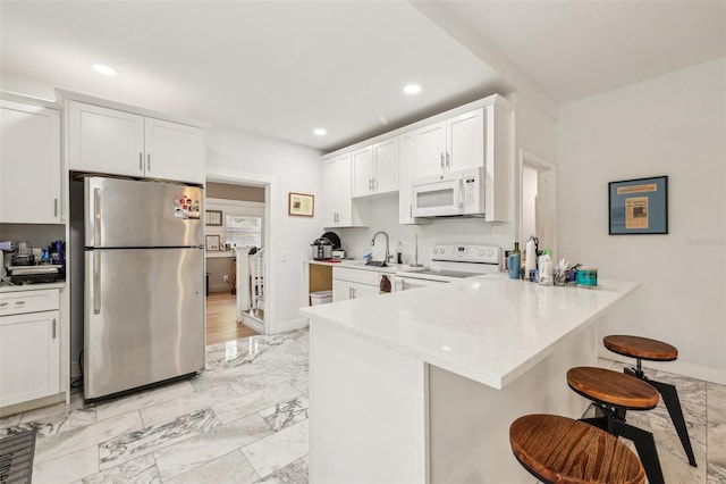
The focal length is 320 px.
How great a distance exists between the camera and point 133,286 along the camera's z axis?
254cm

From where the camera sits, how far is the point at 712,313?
2.72 m

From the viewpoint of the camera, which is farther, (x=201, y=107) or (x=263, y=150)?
(x=263, y=150)

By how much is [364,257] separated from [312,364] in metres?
3.16

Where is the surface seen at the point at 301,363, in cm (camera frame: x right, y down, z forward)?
(-63, 122, 323)

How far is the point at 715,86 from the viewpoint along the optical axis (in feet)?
8.89

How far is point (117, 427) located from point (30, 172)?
1981 millimetres

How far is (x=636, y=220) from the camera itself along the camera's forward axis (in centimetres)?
308

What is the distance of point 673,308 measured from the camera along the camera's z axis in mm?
2908

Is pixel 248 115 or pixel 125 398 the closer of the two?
pixel 125 398

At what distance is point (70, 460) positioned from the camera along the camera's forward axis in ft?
5.90

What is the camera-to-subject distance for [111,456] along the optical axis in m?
1.84

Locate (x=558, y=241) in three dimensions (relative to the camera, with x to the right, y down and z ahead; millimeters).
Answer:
(2201, -6, 3584)

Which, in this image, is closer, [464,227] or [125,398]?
[125,398]

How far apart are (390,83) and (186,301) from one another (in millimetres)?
2638

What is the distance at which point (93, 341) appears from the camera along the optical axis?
2396mm

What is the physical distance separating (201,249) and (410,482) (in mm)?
2582

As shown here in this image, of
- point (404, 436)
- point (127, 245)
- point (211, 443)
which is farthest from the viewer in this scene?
point (127, 245)

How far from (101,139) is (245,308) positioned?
3081 mm

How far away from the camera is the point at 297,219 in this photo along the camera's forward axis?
14.8ft

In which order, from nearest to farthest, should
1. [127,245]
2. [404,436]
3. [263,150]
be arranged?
[404,436] < [127,245] < [263,150]

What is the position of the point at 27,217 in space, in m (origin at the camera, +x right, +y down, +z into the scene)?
(-2.52, -0.18, 2.39)

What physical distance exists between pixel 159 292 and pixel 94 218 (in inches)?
28.6
